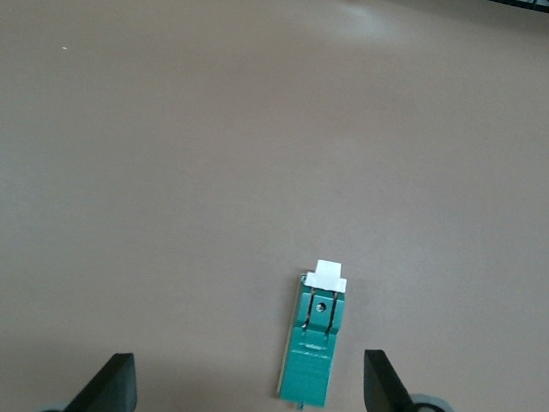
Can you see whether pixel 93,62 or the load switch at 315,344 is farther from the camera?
pixel 93,62

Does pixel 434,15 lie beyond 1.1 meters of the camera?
no

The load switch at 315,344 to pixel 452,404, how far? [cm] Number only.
16.0

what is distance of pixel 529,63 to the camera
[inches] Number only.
18.9

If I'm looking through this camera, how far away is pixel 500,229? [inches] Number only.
16.9

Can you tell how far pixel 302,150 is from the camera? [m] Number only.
0.440

